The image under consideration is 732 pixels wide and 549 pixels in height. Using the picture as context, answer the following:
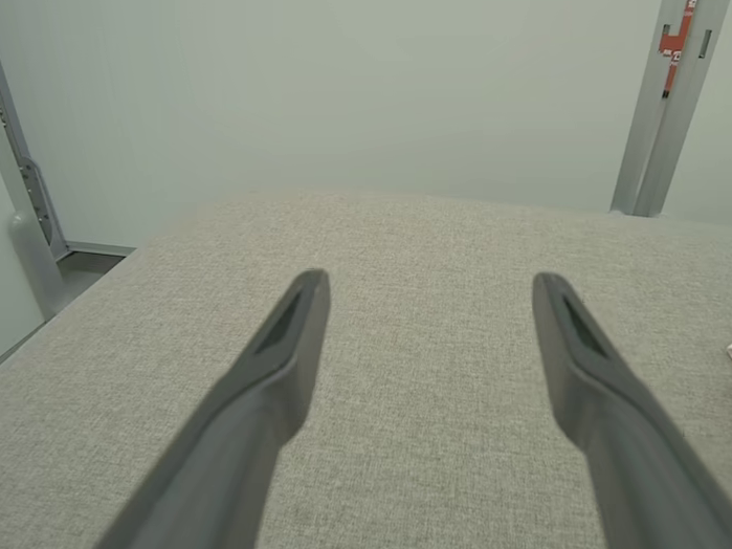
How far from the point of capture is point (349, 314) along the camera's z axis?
0.32 metres

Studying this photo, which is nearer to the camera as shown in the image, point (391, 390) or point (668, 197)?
point (391, 390)

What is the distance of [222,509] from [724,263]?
0.42 meters

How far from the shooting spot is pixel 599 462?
0.07 m

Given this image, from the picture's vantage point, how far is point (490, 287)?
0.34m

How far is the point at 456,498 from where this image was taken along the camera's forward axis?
217 mm

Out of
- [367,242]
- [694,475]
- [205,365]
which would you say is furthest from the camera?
[367,242]

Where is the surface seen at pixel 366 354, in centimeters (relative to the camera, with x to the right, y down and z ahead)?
(0.1, 4.5, 29.0)

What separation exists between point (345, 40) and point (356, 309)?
0.52 metres

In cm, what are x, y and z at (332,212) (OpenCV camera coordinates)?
(-2.8, -5.5, 45.3)

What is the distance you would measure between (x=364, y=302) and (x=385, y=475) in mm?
125

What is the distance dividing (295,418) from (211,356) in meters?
0.23

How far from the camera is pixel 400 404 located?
260 millimetres

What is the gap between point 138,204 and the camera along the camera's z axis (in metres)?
0.93

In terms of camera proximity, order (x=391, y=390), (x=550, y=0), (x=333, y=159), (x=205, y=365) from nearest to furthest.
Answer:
(x=391, y=390), (x=205, y=365), (x=550, y=0), (x=333, y=159)

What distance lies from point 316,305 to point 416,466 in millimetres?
159

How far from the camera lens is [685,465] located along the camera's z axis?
0.06 metres

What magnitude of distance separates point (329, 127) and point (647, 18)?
459 mm

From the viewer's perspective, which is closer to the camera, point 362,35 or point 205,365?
point 205,365

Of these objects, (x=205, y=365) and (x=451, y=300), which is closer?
(x=205, y=365)

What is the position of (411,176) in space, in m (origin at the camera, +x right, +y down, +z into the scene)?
(0.072, -0.154, 0.789)

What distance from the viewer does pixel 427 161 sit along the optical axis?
30.32 inches

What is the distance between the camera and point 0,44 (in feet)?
2.71
